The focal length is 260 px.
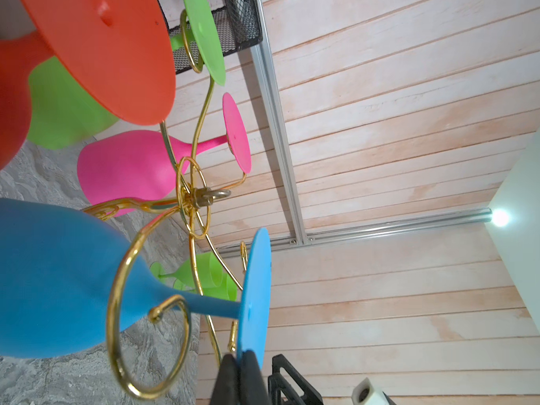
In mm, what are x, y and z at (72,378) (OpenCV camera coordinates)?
(-315, 263, 373)

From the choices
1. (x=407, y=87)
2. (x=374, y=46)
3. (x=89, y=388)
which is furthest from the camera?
(x=407, y=87)

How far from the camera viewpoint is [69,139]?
21.5cm

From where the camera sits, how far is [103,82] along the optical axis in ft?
0.266

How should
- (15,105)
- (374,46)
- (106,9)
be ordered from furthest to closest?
(374,46) → (15,105) → (106,9)

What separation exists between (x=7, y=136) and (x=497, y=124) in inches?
33.69

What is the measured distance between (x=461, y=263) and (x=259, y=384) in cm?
100.5

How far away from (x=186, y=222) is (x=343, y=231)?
0.850 meters

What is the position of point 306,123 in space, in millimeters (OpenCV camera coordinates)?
(76, -162, 609)

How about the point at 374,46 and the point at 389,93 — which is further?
the point at 389,93

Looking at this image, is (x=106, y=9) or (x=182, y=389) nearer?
(x=106, y=9)

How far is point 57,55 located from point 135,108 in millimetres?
31

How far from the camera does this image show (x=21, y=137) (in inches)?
4.76

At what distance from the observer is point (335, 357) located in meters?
0.805

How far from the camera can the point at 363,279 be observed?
904 mm

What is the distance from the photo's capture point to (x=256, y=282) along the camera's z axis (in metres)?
0.101

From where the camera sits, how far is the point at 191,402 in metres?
0.706

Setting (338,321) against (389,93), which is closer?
(389,93)

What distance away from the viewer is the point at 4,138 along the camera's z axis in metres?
0.112

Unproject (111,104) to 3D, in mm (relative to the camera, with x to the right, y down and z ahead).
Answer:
(-53, -30, 83)

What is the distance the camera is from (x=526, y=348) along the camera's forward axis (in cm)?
75.9

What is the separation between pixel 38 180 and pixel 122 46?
42.2cm

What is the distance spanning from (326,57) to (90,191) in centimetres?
44.1
